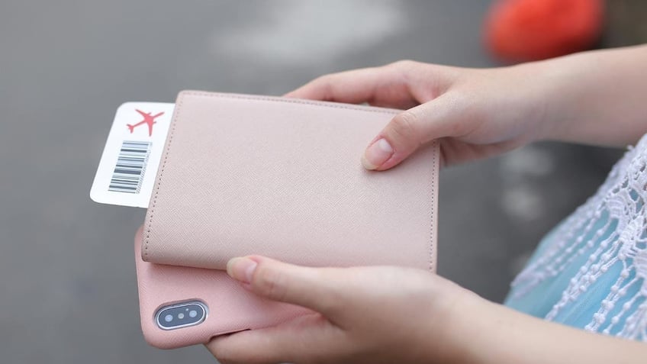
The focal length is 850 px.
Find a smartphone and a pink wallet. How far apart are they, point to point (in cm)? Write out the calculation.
Smartphone: at (199, 304), depth ≈ 41.8 cm
Pink wallet: at (285, 187), depth ≈ 41.9 cm
Offset across the image ≈ 7.1 cm
Depth offset = 41.9 - 41.8 = 0.1 cm
Straight-line distance = √(offset across the image² + depth offset²) = √(7.1² + 0.1²) = 7.1 cm
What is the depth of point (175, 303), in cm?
41.8
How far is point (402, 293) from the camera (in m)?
0.373
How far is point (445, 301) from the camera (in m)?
0.376
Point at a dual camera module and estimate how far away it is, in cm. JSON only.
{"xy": [181, 315], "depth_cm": 41.5}
